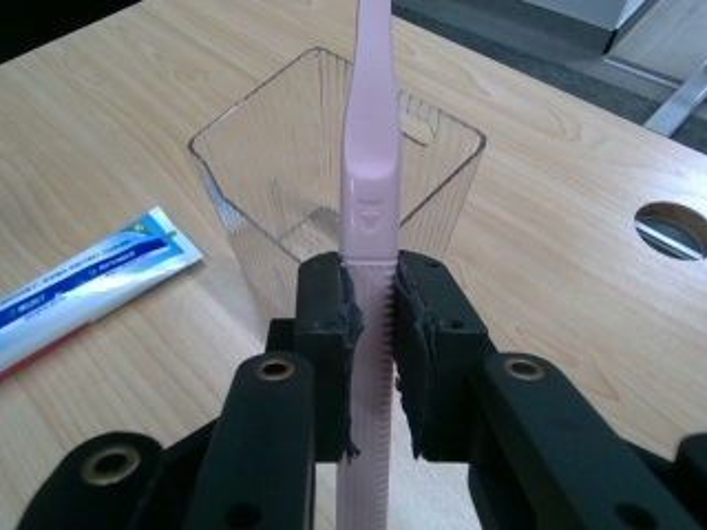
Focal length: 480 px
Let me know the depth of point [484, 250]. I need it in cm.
31.9 cm
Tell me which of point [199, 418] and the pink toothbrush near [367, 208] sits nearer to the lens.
The pink toothbrush near [367, 208]
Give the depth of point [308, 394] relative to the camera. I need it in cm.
6.5 cm
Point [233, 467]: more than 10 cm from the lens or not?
Nope
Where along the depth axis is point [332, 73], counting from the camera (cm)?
25.5 cm
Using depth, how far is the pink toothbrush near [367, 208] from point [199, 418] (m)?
0.207 m
